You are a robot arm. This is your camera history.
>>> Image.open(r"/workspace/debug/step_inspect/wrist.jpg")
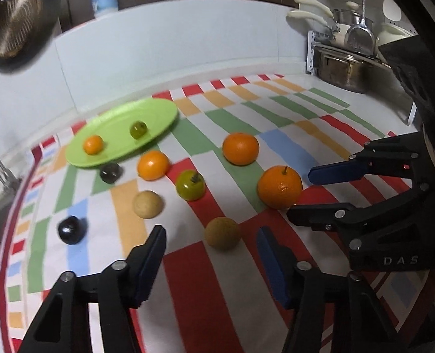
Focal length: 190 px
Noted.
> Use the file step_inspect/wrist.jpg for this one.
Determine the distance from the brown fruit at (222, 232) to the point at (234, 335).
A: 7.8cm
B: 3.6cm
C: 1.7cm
A
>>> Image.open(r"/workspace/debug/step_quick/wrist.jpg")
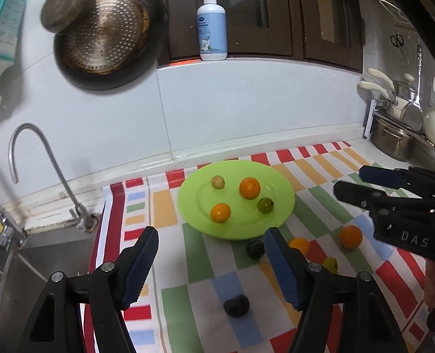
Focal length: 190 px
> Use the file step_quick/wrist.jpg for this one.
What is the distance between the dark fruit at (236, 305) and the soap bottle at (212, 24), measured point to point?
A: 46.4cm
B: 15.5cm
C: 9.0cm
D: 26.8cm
A
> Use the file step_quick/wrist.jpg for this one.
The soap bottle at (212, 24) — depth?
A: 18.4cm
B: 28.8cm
B
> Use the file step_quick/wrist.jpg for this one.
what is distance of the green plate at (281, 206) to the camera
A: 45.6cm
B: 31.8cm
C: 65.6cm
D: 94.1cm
B
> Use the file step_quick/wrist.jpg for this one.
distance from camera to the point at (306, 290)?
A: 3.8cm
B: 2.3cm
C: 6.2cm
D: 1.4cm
C
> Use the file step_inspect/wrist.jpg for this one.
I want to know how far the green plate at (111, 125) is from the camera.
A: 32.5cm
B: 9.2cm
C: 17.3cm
A
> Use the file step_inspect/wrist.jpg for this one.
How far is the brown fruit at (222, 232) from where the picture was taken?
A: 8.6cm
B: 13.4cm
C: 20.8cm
B
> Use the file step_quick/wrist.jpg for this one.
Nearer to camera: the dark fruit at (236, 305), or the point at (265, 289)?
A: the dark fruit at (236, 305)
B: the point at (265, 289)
A
